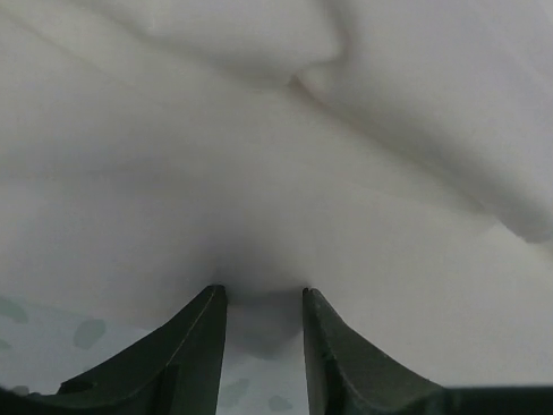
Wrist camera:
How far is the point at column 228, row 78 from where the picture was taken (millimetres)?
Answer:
133 mm
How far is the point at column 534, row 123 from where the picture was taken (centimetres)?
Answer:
13.6 cm
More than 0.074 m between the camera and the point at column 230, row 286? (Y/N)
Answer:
Y
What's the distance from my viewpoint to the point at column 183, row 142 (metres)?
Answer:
0.137 m
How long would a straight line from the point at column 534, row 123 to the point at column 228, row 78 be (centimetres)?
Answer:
9.6 cm
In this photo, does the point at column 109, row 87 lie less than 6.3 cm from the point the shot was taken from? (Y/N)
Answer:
N
